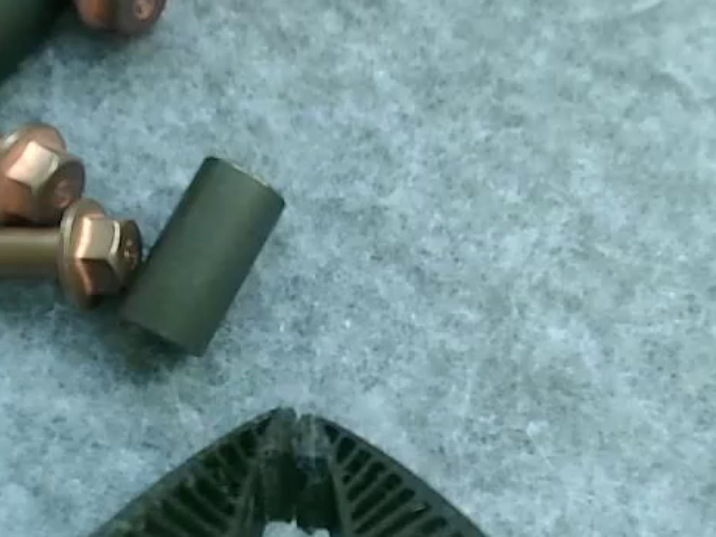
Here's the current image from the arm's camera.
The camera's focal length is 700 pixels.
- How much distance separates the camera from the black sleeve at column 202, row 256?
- 12.4 centimetres
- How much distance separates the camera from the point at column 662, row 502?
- 13.5 centimetres
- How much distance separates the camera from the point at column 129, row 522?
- 9.1 centimetres
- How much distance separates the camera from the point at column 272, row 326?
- 13.7 centimetres
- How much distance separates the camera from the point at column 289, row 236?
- 14.1 centimetres
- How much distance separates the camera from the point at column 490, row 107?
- 14.7 centimetres
